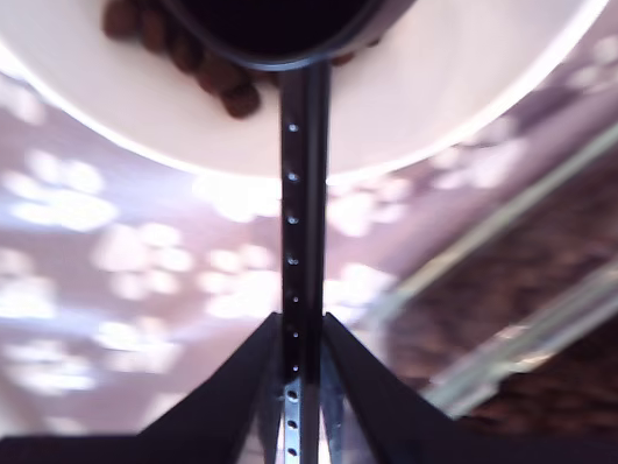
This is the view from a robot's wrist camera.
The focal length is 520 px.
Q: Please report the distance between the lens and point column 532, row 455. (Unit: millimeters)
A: 56 mm
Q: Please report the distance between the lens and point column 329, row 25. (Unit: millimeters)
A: 81 mm
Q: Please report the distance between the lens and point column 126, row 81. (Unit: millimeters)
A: 120 mm
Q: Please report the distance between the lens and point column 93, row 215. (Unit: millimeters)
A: 185 mm
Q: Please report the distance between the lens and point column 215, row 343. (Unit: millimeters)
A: 210 mm
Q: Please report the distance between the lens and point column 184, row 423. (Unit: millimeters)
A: 80 mm
